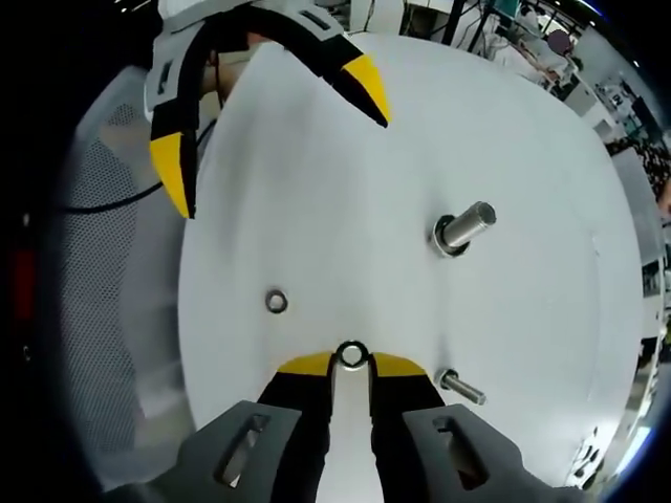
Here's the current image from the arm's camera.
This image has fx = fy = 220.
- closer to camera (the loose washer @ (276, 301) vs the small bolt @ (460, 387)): the small bolt
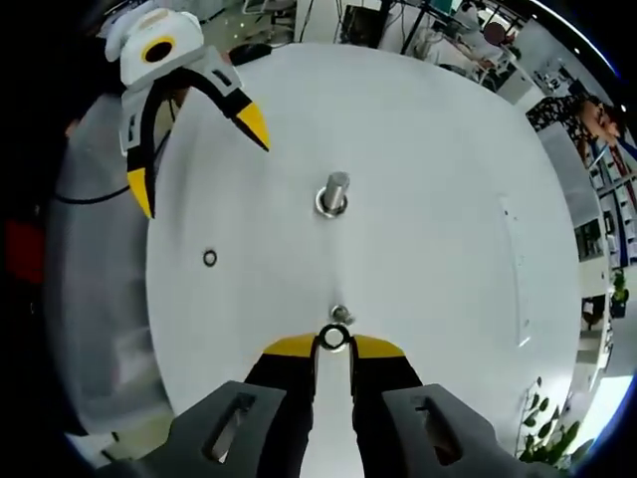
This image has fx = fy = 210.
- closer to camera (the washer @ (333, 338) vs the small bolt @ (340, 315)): the washer
